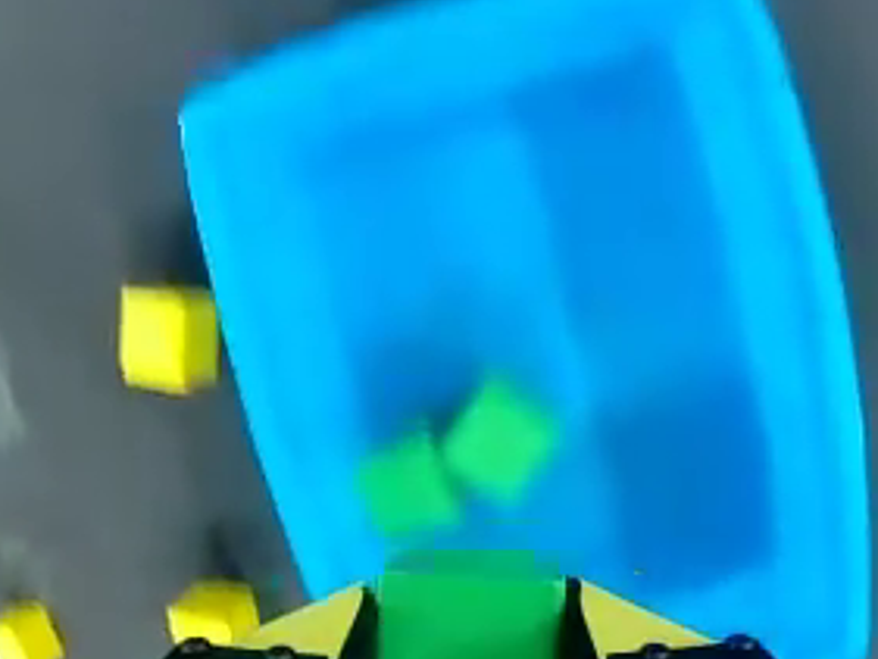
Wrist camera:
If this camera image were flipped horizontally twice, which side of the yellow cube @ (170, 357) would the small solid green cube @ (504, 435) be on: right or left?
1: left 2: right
2
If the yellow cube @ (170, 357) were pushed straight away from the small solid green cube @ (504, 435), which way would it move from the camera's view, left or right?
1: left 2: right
1
